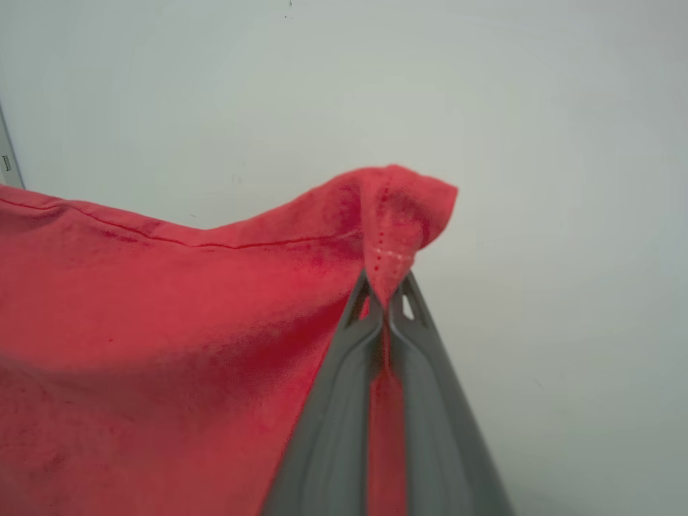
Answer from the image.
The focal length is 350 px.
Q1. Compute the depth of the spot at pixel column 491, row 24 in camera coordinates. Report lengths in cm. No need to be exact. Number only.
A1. 33

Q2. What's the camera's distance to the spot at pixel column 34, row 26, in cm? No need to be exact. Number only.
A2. 68

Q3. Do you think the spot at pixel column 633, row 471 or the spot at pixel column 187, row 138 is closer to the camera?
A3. spot at pixel column 633, row 471

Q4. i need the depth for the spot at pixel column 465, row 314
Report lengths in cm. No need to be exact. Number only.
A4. 45

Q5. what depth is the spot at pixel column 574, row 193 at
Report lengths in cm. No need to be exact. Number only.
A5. 34

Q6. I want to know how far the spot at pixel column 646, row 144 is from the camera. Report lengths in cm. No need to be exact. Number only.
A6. 29

